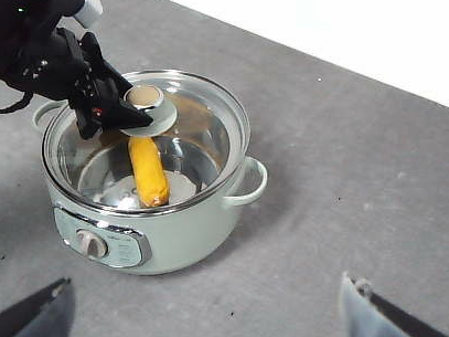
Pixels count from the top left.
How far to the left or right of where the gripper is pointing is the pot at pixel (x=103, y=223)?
left by 4.7 in

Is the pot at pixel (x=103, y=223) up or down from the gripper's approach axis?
down

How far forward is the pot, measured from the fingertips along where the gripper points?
approx. 14.4 in

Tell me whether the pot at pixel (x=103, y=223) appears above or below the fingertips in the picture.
above

